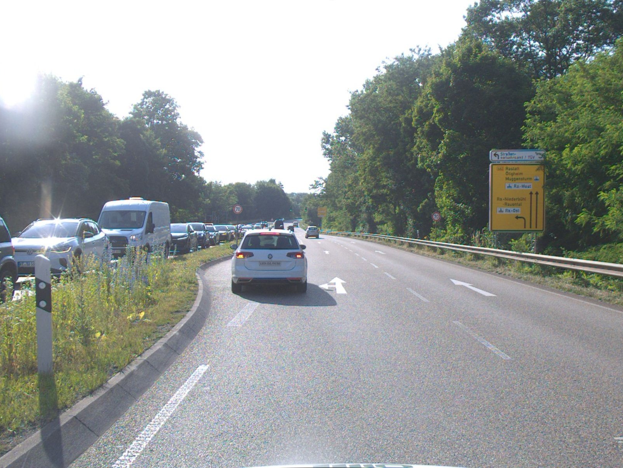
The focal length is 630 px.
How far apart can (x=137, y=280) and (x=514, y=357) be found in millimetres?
6655

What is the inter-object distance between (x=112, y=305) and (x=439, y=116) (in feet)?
112

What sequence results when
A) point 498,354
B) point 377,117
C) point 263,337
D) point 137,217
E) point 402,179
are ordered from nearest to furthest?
point 498,354 < point 263,337 < point 137,217 < point 402,179 < point 377,117

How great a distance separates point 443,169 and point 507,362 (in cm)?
3244

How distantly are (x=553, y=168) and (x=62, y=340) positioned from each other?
29520 millimetres

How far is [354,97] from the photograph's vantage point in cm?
5899

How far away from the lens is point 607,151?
81.1 ft

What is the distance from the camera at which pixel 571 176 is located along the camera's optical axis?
2739 centimetres

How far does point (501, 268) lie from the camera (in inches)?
889

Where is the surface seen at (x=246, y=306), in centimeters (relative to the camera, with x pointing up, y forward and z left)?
(-134, 1225, 126)

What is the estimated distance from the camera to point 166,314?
9.52 m

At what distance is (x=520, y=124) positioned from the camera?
125 feet

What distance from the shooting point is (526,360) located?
738 centimetres

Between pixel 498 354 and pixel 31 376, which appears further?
pixel 498 354

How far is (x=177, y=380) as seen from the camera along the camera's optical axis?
6.31 m

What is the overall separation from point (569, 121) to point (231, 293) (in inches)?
695

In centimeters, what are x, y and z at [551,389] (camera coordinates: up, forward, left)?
(-145, 611, -235)

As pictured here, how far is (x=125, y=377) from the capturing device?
5866mm

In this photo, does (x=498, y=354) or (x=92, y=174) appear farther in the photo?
(x=92, y=174)

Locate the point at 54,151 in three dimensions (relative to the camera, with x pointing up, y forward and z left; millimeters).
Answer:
(5531, 44786, 18116)

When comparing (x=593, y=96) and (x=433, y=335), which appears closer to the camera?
(x=433, y=335)

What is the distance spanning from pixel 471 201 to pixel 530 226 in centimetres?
1360

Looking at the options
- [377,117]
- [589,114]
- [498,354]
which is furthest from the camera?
[377,117]
